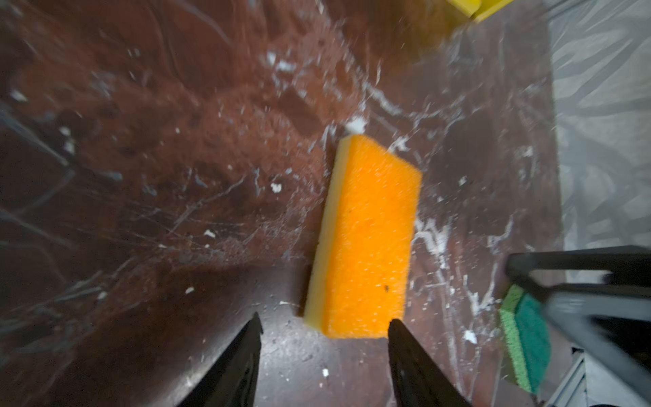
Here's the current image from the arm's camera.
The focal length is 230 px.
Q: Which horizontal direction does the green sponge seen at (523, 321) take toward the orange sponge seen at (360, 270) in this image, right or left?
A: left
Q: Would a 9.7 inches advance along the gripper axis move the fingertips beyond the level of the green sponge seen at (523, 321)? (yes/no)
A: yes
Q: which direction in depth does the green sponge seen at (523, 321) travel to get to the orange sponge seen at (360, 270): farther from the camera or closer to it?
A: closer
